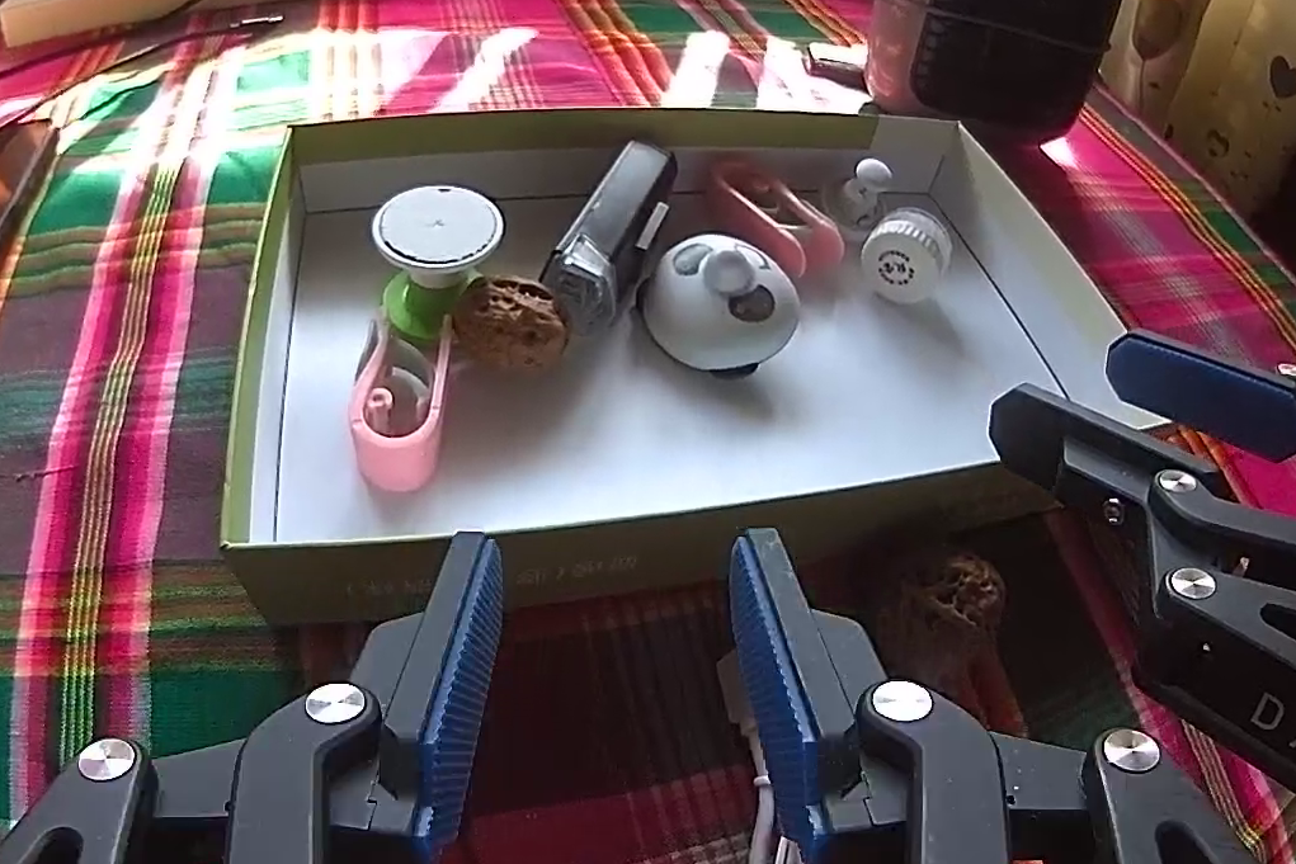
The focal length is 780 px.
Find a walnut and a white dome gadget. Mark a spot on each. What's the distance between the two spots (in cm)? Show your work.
Walnut: at (510, 324), depth ≈ 18.7 cm
White dome gadget: at (724, 305), depth ≈ 20.7 cm
Difference across the image ≈ 5.5 cm
Depth difference = 20.7 - 18.7 = 2.0 cm
Straight-line distance = √(difference across the image² + depth difference²) = √(5.5² + 2.0²) = 5.9 cm
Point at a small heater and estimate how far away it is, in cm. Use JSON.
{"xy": [997, 13], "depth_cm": 28.0}
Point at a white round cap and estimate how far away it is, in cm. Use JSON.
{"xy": [908, 256], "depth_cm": 23.0}
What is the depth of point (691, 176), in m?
0.261
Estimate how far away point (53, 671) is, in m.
0.133
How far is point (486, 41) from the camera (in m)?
0.329
